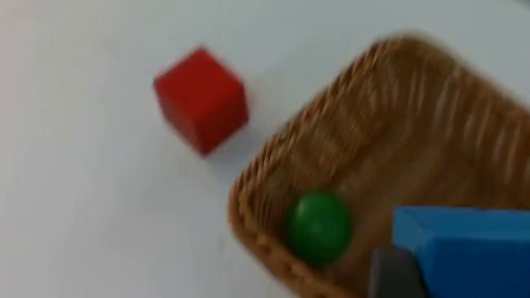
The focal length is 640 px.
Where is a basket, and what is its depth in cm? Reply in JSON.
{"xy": [406, 129], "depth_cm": 48.1}
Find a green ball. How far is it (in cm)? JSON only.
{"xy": [318, 226], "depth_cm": 39.3}
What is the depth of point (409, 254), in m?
0.111
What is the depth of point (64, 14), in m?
0.557
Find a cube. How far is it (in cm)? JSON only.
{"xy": [199, 94], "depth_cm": 44.8}
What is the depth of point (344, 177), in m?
0.457
